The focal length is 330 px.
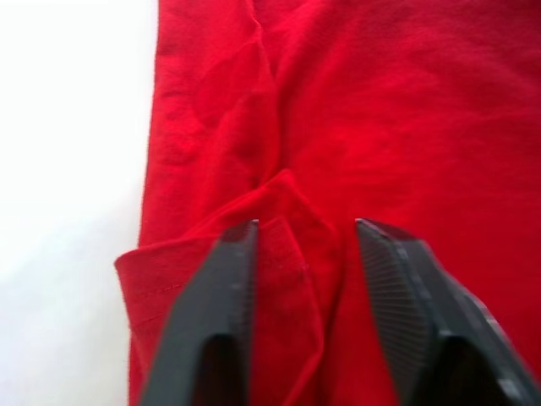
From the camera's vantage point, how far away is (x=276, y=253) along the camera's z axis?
10.0cm

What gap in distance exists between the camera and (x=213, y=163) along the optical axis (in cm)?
11.8

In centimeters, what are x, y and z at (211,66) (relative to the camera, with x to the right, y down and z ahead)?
(-2.5, -5.8, 14.1)

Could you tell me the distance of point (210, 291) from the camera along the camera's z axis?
6.5cm

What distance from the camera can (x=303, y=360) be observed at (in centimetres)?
8.8

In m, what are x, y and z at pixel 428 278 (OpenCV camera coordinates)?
(0.031, 0.015, 0.066)

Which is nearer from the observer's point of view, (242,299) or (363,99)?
(242,299)

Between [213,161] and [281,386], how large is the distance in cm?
7.4

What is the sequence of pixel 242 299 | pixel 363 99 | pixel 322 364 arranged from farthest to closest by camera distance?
pixel 363 99
pixel 322 364
pixel 242 299

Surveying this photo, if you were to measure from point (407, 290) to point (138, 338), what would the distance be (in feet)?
0.23

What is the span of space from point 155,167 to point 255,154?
40 millimetres

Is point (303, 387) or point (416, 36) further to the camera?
point (416, 36)

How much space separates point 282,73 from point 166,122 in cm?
5.2

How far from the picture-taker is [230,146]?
0.12 meters

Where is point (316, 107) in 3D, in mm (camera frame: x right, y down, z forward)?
(18, -38, 133)

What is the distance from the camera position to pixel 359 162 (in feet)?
0.38

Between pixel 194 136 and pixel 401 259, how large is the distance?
0.292ft

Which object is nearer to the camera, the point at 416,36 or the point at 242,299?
the point at 242,299

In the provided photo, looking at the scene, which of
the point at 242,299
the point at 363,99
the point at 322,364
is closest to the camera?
the point at 242,299

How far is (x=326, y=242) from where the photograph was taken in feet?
0.34

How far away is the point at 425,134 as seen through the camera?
0.396 ft

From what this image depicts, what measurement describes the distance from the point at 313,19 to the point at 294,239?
0.339 feet

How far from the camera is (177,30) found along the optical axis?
15.9 centimetres
